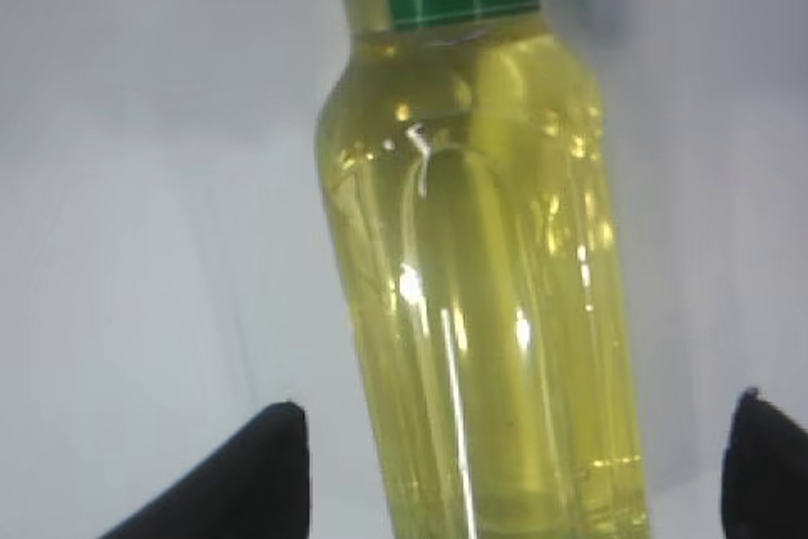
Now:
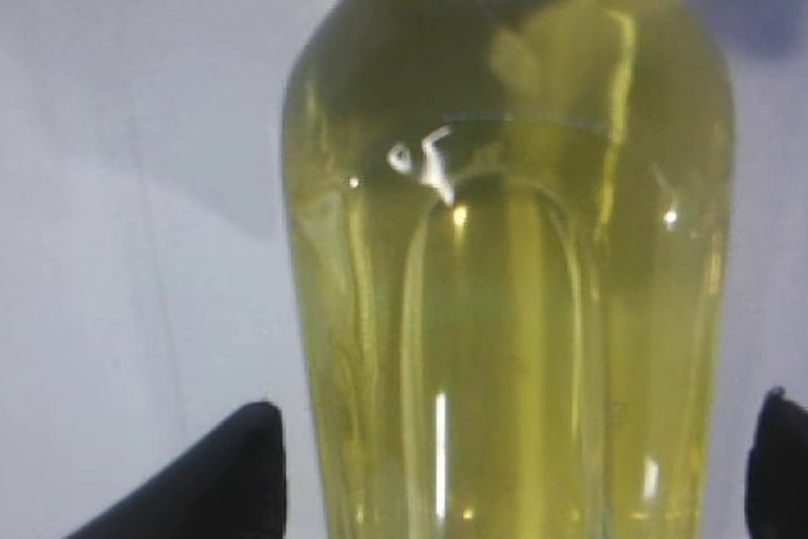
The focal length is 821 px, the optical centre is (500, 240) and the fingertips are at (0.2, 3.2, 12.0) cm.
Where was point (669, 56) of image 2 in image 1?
[553, 70]
